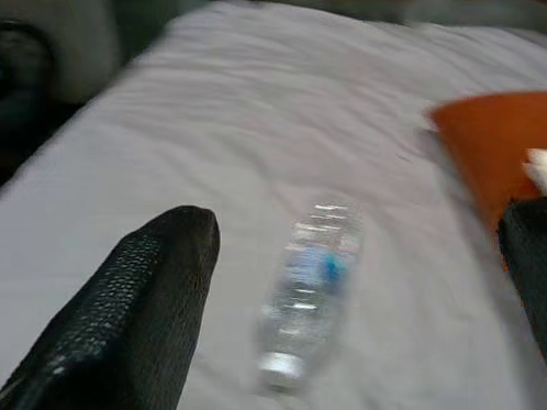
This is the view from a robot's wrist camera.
[request] If I'm looking through this camera, how far away is the bottle? I need it in centimeters. Digits only.
[reply] 42.7
[request] In the real world, how wide is the bottle? I need it in centimeters. Digits only.
[reply] 6.5
